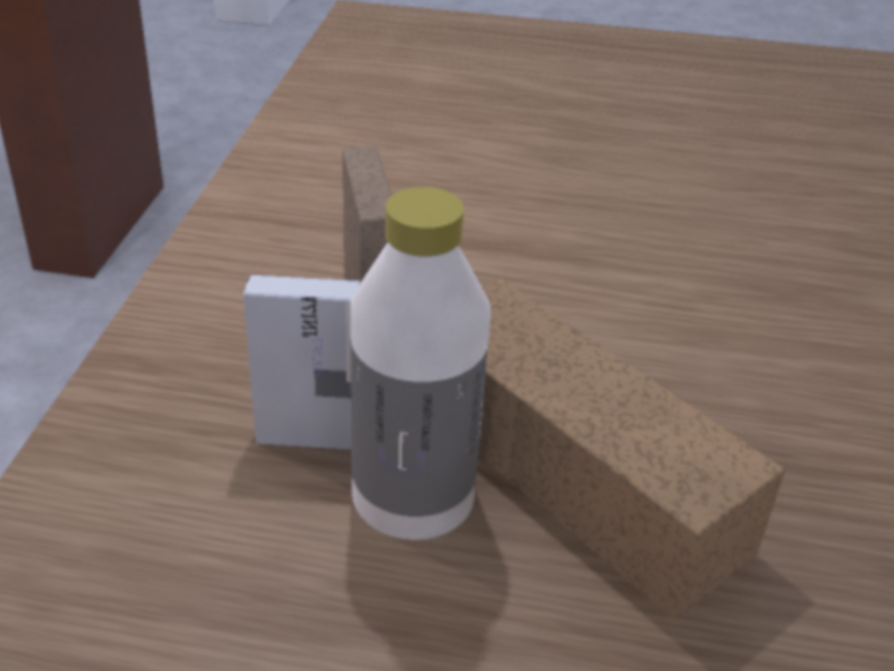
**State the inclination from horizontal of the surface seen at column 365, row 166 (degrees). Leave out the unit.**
0

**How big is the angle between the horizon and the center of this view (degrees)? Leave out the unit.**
38

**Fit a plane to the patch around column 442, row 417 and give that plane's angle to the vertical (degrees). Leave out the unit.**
0

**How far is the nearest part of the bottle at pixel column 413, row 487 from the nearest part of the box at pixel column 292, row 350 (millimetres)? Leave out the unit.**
9

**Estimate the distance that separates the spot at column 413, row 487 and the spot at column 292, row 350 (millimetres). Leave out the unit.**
85

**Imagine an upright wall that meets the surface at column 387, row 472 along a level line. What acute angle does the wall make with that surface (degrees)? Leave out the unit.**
0

